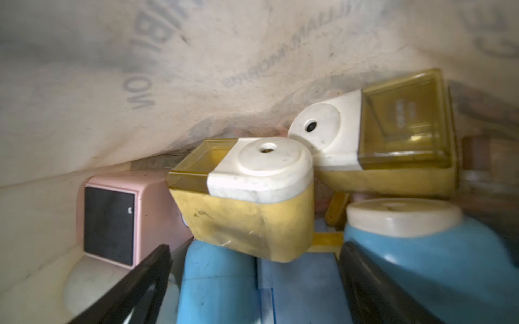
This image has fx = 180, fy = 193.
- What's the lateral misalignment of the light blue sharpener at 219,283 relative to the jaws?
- left by 1.0 in
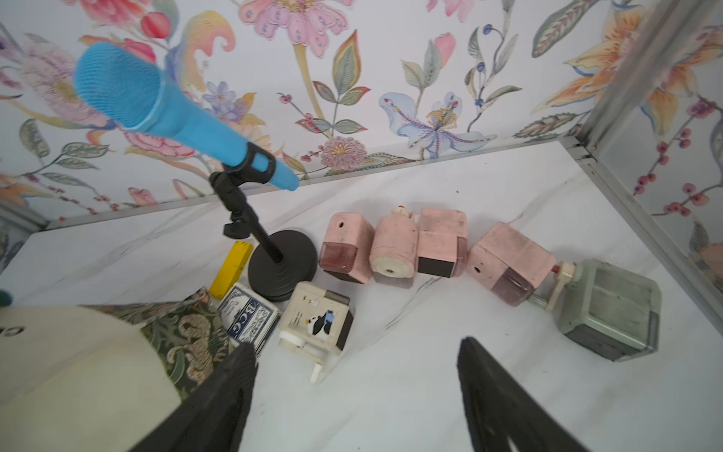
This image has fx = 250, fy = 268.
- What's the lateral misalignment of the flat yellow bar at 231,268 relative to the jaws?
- left by 7.8 in
